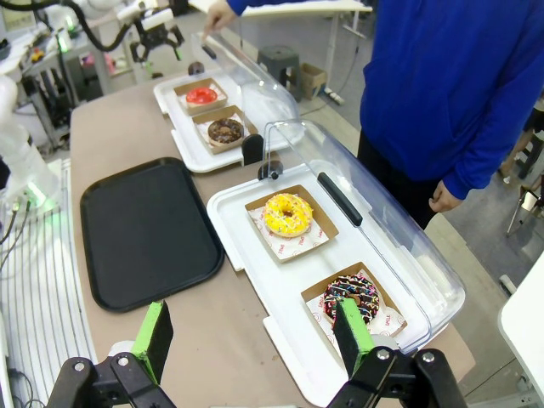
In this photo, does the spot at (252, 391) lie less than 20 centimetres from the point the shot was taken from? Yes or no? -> No.
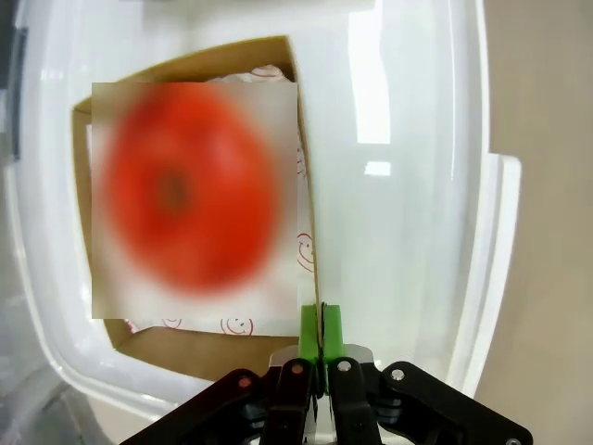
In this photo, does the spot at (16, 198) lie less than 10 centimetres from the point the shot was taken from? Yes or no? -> No.
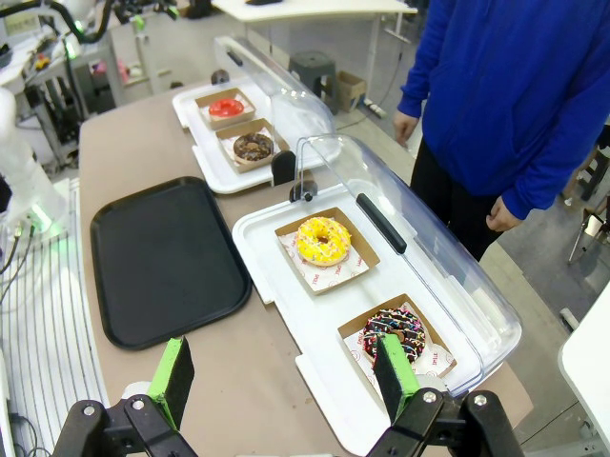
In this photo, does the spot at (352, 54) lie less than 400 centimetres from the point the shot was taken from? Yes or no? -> Yes.
